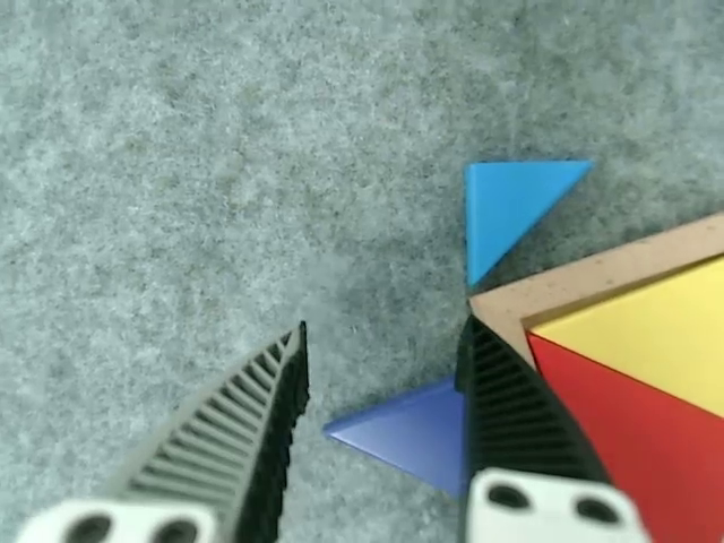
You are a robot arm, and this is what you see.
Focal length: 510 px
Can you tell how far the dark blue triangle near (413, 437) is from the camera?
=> ~14.5 cm
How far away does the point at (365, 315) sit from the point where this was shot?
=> ~15.8 cm
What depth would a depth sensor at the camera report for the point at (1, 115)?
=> ~17.1 cm
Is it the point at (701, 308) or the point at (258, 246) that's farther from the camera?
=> The point at (258, 246)
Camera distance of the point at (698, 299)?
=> ~13.7 cm
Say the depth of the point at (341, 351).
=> ~15.8 cm
